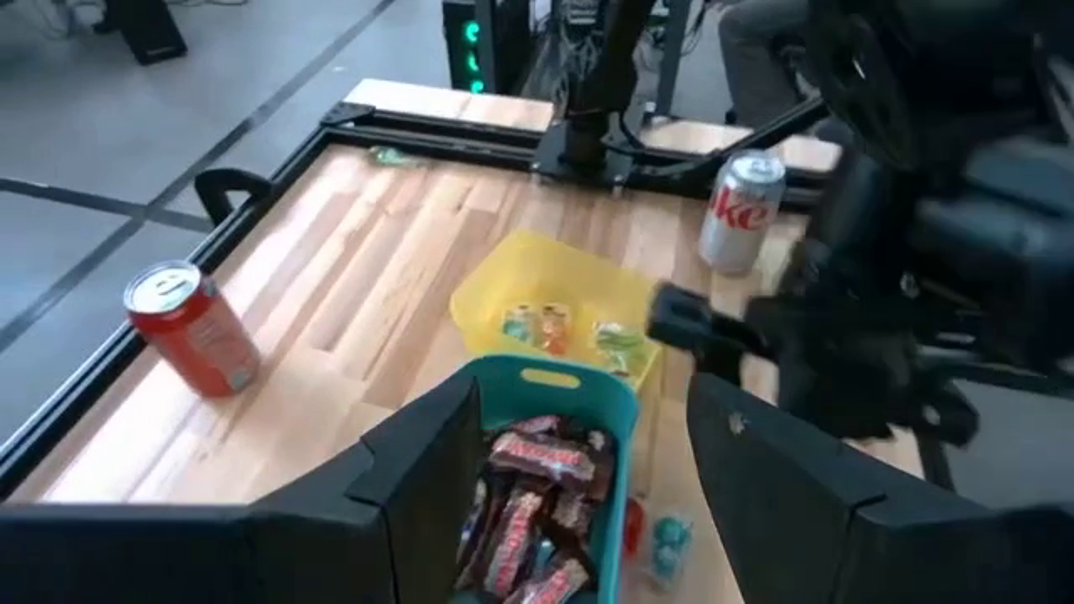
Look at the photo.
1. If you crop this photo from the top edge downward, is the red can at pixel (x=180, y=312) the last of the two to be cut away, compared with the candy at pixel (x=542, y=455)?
no
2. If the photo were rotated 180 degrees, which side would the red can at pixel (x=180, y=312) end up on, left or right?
right
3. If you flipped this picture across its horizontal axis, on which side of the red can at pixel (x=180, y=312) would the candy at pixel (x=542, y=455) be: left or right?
right
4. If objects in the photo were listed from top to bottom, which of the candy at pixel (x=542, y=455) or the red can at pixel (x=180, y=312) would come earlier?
the red can
